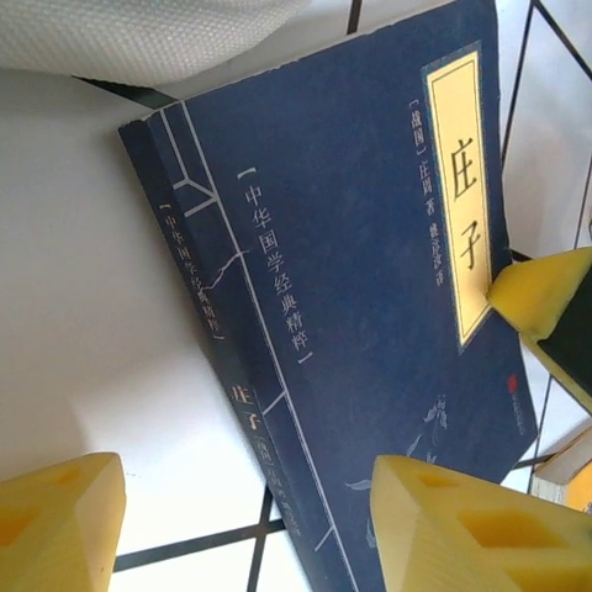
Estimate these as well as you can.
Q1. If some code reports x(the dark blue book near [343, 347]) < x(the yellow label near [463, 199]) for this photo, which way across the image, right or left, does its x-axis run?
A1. right

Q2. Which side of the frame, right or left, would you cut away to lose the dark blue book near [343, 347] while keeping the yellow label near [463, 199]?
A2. left

